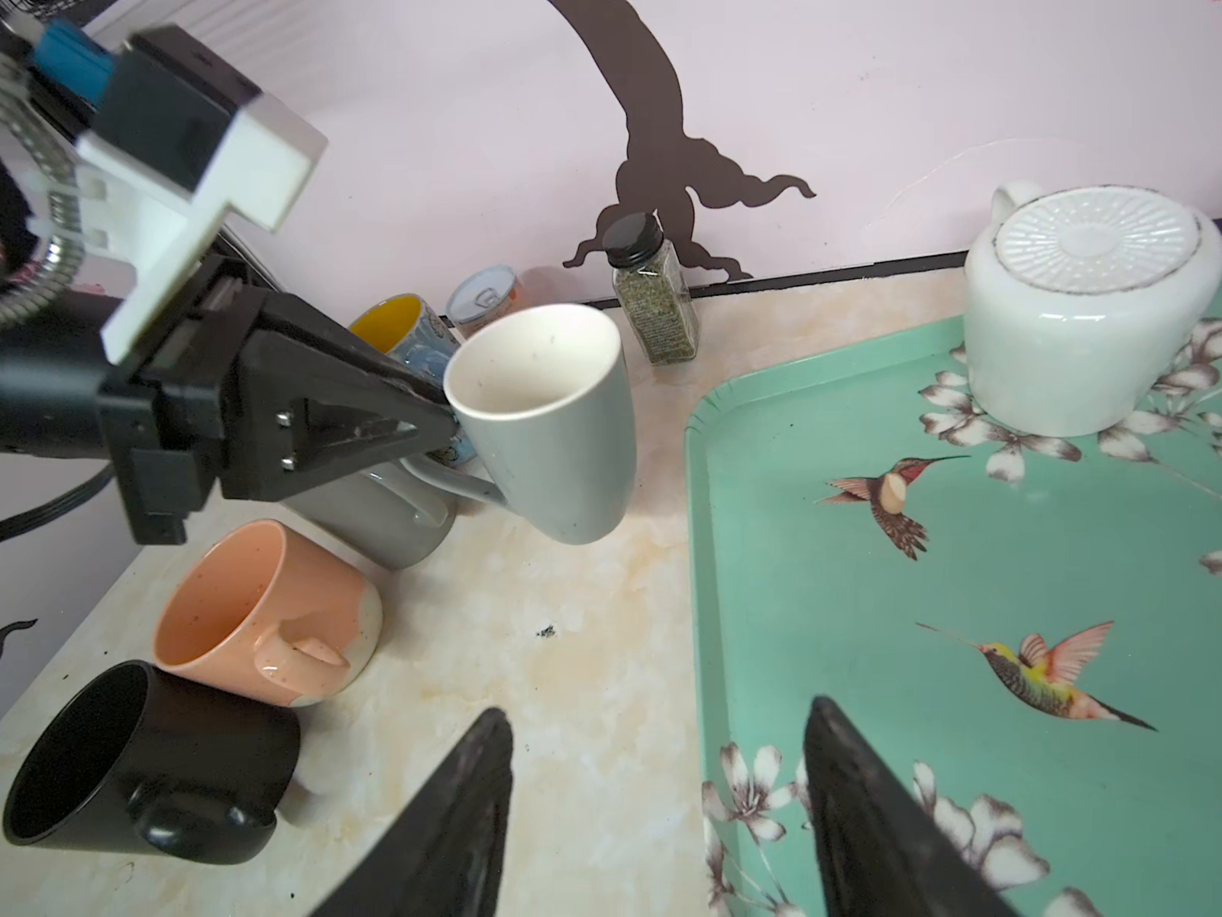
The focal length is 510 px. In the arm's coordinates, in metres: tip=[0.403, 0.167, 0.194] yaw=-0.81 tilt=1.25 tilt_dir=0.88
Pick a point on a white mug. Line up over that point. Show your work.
White mug: at (535, 383)
Going straight down, the gripper lands at: (795, 857)
Offset right in the picture ≈ -0.085 m
Offset up in the picture ≈ 0.182 m
Picture right, in the arm's axes = (cos(yaw), sin(yaw)) = (cos(-0.81), sin(-0.81)) = (0.689, -0.724)
Picture up, in the arm's axes = (-sin(yaw), cos(yaw)) = (0.724, 0.689)
Move = offset right × picture right + offset up × picture up = -0.085 × (0.689, -0.724) + 0.182 × (0.724, 0.689) = (0.073, 0.187) m
Goal = tip + move = (0.403, 0.167) + (0.073, 0.187) = (0.476, 0.354) m
Distance to move = √(0.073² + 0.187²) = 0.201 m
Lined up before moving (within 0.02 m)? 0.201 ≥ 0.02, so no
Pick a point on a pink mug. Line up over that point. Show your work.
Pink mug: at (271, 619)
Going straight down, the gripper lands at: (795, 857)
Offset right in the picture ≈ -0.259 m
Offset up in the picture ≈ 0.103 m
Picture right, in the arm's axes = (cos(yaw), sin(yaw)) = (cos(-0.81), sin(-0.81)) = (0.689, -0.724)
Picture up, in the arm's axes = (-sin(yaw), cos(yaw)) = (0.724, 0.689)
Move = offset right × picture right + offset up × picture up = -0.259 × (0.689, -0.724) + 0.103 × (0.724, 0.689) = (-0.104, 0.258) m
Goal = tip + move = (0.403, 0.167) + (-0.104, 0.258) = (0.299, 0.425) m
Distance to move = √((-0.104)² + 0.258²) = 0.278 m
Lined up before moving (within 0.02 m)? 0.278 ≥ 0.02, so no
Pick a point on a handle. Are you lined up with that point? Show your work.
Handle: at (189, 823)
Going straight down, the gripper lands at: (795, 857)
Offset right in the picture ≈ -0.278 m
Offset up in the picture ≈ 0.018 m
Picture right, in the arm's axes = (cos(yaw), sin(yaw)) = (cos(-0.81), sin(-0.81)) = (0.689, -0.724)
Picture up, in the arm's axes = (-sin(yaw), cos(yaw)) = (0.724, 0.689)
Move = offset right × picture right + offset up × picture up = -0.278 × (0.689, -0.724) + 0.018 × (0.724, 0.689) = (-0.179, 0.214) m
Goal = tip + move = (0.403, 0.167) + (-0.179, 0.214) = (0.224, 0.381) m
Distance to move = √((-0.179)² + 0.214²) = 0.279 m
Lined up (within 0.02 m)? 0.279 ≥ 0.02, so no
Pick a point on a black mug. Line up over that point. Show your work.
Black mug: at (159, 769)
Going straight down, the gripper lands at: (795, 857)
Offset right in the picture ≈ -0.305 m
Offset up in the picture ≈ 0.039 m
Picture right, in the arm's axes = (cos(yaw), sin(yaw)) = (cos(-0.81), sin(-0.81)) = (0.689, -0.724)
Picture up, in the arm's axes = (-sin(yaw), cos(yaw)) = (0.724, 0.689)
Move = offset right × picture right + offset up × picture up = -0.305 × (0.689, -0.724) + 0.039 × (0.724, 0.689) = (-0.182, 0.248) m
Goal = tip + move = (0.403, 0.167) + (-0.182, 0.248) = (0.221, 0.415) m
Distance to move = √((-0.182)² + 0.248²) = 0.308 m
Lined up before moving (within 0.02 m)? 0.308 ≥ 0.02, so no
